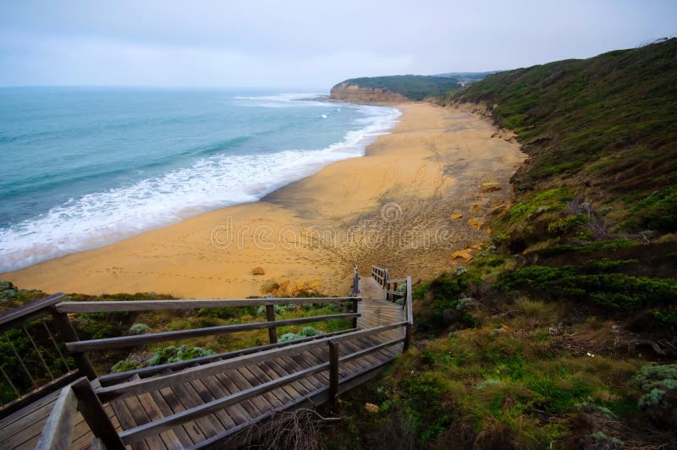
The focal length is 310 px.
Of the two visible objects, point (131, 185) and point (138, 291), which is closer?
point (138, 291)

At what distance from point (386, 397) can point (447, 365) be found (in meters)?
1.11

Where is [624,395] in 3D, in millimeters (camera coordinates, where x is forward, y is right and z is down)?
(3361, 3057, 1825)

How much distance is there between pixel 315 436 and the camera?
3100 millimetres

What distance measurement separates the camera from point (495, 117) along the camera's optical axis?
45344 mm

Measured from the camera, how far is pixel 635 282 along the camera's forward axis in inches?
205

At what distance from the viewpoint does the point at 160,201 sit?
21188mm

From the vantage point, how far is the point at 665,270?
5.35 meters

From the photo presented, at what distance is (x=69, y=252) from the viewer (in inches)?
596

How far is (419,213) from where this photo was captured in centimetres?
1773

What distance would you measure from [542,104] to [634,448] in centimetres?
4571

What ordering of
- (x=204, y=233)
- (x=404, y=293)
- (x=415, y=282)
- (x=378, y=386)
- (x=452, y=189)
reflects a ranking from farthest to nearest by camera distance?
(x=452, y=189), (x=204, y=233), (x=415, y=282), (x=404, y=293), (x=378, y=386)

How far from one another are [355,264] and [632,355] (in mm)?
9948

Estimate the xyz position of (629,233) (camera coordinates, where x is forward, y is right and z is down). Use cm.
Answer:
(767, 710, 22)

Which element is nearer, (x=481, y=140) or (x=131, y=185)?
(x=131, y=185)

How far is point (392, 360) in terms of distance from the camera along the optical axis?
5.08 m

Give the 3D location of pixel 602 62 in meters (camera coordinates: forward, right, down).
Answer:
(43.56, 36.69, -22.60)

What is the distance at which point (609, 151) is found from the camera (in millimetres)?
15320

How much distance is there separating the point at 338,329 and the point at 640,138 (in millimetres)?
17664

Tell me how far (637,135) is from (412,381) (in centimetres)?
1875

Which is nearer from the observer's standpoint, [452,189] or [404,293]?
[404,293]

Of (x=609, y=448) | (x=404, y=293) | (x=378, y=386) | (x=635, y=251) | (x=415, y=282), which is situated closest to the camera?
(x=609, y=448)

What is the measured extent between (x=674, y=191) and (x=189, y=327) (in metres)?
13.1
